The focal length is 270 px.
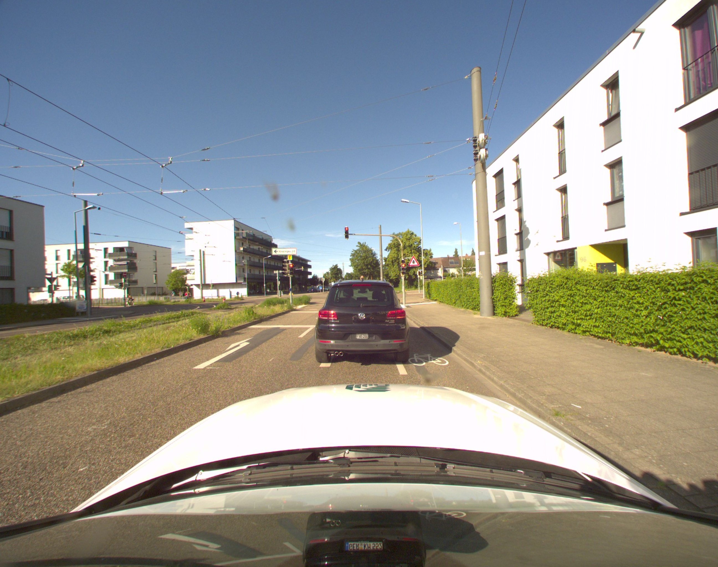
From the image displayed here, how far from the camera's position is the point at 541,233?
42.9ft

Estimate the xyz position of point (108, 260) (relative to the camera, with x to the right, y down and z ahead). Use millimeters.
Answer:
(-56202, -4616, 59156)

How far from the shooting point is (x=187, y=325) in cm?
944

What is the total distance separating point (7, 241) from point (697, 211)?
3727 centimetres

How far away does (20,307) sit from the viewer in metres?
17.3

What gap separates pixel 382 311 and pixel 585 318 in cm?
548

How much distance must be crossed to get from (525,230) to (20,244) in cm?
3543

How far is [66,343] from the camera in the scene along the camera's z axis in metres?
8.50

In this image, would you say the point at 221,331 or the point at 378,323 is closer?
the point at 378,323

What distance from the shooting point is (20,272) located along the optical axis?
20.5 meters

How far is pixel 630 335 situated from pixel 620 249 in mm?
6948

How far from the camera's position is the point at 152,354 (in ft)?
18.9

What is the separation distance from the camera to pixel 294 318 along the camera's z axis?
12616 millimetres

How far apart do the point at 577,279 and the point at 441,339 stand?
356cm

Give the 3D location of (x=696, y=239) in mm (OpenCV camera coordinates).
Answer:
(8938, -1135, 7225)

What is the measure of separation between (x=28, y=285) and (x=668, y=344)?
35552 millimetres

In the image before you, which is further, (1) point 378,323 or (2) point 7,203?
(2) point 7,203

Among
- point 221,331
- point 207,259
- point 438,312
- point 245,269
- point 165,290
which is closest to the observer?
point 221,331

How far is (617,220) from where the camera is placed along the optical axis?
9.26m

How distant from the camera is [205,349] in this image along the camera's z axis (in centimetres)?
662

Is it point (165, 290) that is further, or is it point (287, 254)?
point (165, 290)

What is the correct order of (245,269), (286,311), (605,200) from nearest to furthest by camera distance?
1. (605,200)
2. (286,311)
3. (245,269)

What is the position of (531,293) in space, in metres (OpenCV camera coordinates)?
(5.30, 0.35, 8.51)
